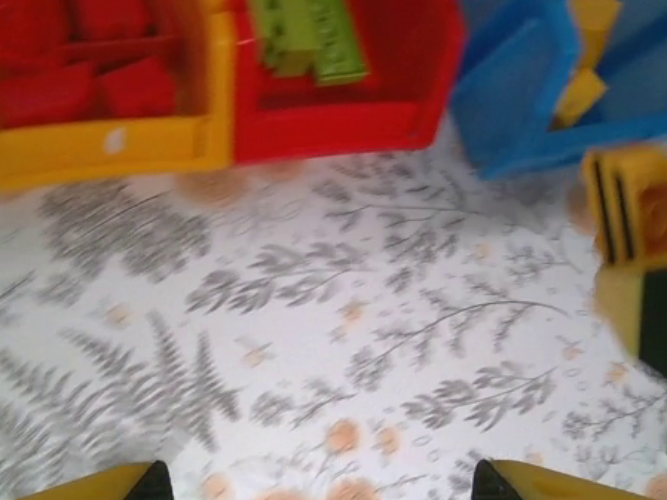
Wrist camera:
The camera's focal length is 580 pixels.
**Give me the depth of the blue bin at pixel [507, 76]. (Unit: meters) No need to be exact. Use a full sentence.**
The blue bin at pixel [507, 76] sits 0.32 m from the camera.

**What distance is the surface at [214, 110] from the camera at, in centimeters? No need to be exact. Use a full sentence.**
Looking through the camera, the surface at [214, 110] is about 27 cm away.

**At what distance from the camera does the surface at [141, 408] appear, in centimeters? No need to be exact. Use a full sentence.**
The distance between the lens and the surface at [141, 408] is 28 cm.

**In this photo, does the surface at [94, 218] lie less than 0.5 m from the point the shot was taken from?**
Yes

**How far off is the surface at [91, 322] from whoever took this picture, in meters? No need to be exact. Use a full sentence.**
Seen from the camera, the surface at [91, 322] lies at a depth of 0.28 m.

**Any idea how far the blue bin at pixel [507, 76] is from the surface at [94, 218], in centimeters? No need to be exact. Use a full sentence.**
The estimated distance from the surface at [94, 218] to the blue bin at pixel [507, 76] is 23 cm.

